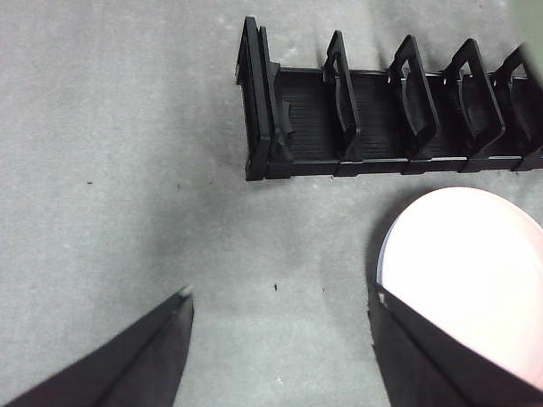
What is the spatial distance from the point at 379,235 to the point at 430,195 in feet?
0.202

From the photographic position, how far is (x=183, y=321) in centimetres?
11.0

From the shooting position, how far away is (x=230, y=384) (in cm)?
31.5

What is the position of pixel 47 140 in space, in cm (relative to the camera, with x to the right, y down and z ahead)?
(-19.3, -5.4, 35.6)

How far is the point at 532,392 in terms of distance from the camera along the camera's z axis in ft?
0.226

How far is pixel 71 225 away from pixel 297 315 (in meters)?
0.200

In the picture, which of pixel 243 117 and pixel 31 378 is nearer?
pixel 31 378

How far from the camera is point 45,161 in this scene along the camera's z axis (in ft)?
1.145

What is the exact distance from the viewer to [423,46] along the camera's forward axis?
48.1 centimetres

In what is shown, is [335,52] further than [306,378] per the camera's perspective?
Yes

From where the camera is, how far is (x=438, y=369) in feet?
0.251

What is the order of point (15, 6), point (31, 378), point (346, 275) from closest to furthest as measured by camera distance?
point (31, 378) → point (346, 275) → point (15, 6)

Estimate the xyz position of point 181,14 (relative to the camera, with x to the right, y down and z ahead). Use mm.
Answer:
(-94, -199, 430)

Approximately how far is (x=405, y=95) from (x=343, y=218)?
5.64 inches

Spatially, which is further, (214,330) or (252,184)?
(252,184)

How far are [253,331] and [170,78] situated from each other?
0.253m

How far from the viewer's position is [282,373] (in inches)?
12.79

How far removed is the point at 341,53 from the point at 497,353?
0.306 m

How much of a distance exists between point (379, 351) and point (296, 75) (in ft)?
1.164

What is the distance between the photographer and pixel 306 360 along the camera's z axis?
13.07 inches

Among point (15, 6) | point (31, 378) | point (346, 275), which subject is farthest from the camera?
point (15, 6)

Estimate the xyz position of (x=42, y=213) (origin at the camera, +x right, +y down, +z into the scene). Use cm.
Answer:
(-18.5, 0.8, 33.4)

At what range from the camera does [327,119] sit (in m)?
0.409
